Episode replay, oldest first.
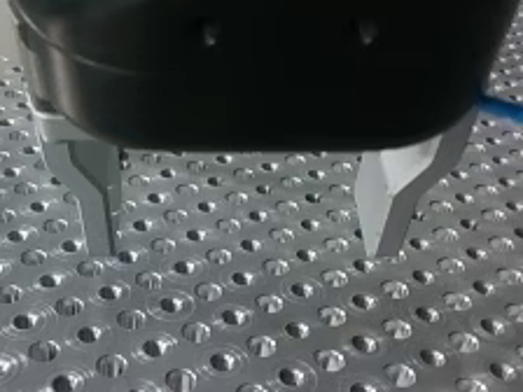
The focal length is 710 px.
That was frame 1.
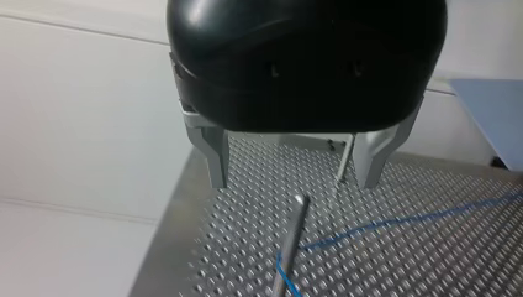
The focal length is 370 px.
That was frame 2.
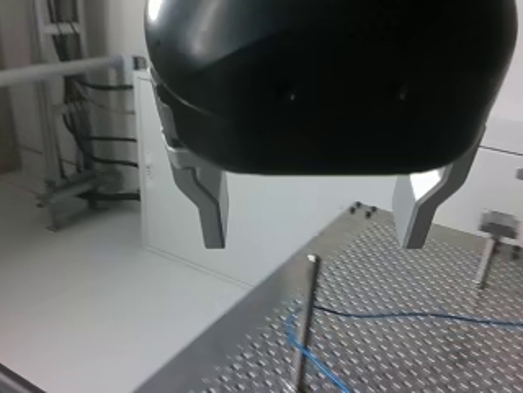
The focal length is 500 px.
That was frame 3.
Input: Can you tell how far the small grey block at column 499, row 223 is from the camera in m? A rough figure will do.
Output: 0.61 m.
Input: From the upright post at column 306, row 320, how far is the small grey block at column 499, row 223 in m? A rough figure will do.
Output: 0.31 m.
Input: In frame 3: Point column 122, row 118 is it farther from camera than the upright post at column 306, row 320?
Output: Yes.
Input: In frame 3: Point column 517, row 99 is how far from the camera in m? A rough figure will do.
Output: 1.35 m.
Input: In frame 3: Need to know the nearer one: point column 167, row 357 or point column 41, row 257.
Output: Point column 167, row 357.
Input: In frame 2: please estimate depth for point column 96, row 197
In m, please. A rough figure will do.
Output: 1.42 m.
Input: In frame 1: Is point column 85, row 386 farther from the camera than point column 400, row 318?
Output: No.
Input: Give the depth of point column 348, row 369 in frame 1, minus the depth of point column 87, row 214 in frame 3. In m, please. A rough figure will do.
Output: -2.07 m.
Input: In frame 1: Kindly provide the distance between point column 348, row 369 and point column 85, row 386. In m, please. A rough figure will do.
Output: 0.08 m.
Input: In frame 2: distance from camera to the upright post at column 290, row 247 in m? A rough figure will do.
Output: 0.27 m.
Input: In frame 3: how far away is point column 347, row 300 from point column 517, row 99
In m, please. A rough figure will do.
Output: 1.01 m.
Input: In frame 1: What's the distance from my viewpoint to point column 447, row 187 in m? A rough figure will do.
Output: 0.31 m.
